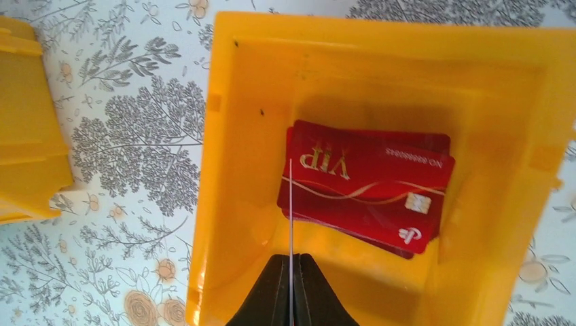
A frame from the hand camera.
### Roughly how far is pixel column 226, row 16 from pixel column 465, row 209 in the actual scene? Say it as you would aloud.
five inches

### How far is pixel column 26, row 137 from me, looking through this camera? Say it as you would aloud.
nine inches

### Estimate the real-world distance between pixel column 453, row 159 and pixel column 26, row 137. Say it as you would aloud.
twelve inches

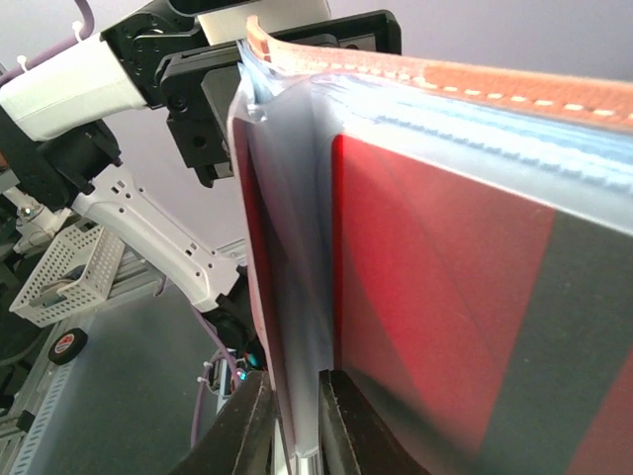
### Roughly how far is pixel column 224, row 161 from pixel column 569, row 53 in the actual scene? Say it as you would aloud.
twenty-eight inches

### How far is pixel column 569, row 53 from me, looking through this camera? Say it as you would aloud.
twenty-eight inches

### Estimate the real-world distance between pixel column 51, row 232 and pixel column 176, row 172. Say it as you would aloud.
twenty-eight inches

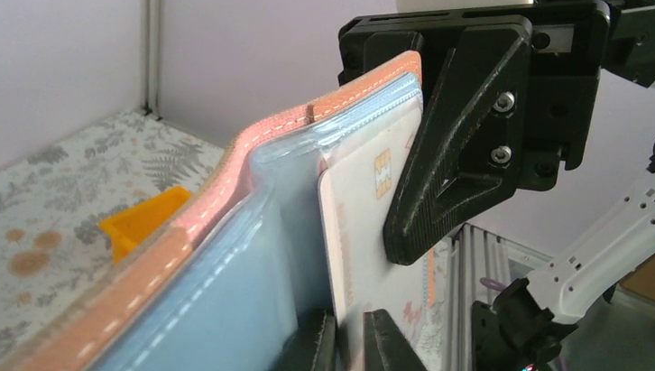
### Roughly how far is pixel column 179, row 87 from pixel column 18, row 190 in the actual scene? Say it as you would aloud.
fourteen inches

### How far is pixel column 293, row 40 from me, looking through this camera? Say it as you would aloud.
twenty-eight inches

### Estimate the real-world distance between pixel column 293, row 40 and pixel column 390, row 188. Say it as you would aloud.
twenty-six inches

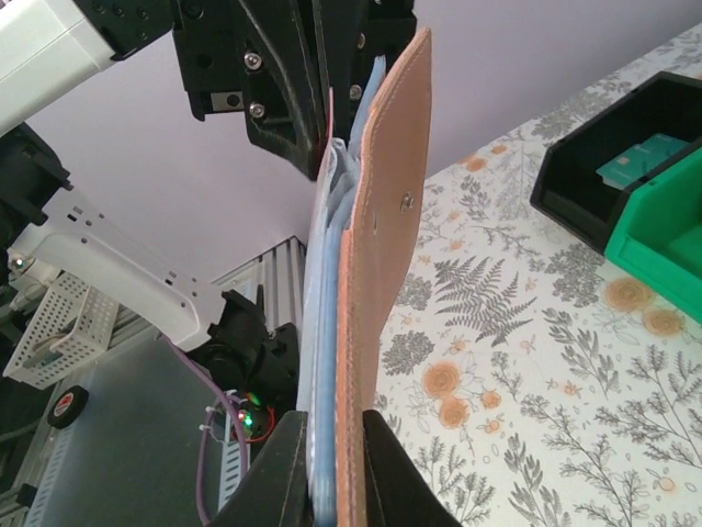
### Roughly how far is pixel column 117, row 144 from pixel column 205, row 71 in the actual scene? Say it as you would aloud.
twenty-three inches

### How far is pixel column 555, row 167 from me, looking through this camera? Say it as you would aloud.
twenty-one inches

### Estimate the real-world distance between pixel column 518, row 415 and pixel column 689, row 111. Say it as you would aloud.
fourteen inches

